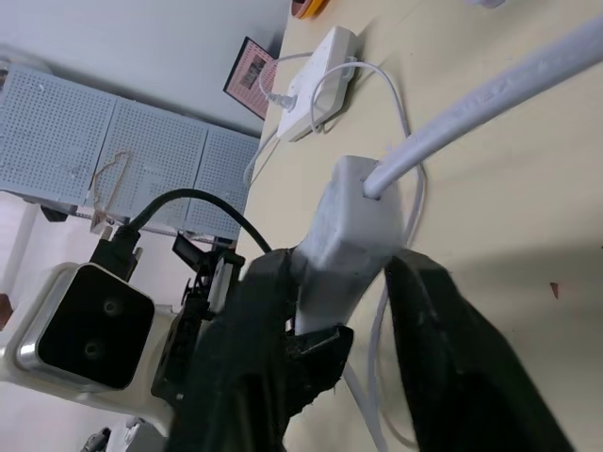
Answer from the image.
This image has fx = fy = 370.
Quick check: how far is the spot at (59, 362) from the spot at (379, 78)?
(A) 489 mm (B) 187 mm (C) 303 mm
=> C
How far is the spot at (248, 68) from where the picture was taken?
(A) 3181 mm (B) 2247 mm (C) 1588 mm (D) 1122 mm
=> D
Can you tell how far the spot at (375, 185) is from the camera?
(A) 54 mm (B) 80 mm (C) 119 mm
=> B
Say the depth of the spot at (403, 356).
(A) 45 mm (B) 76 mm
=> B
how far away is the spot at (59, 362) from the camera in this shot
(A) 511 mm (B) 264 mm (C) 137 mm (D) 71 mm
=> C
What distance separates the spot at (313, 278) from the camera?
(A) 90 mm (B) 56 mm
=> A
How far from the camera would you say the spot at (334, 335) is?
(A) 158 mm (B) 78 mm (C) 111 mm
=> C
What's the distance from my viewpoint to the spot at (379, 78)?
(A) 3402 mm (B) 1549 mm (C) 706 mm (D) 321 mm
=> D
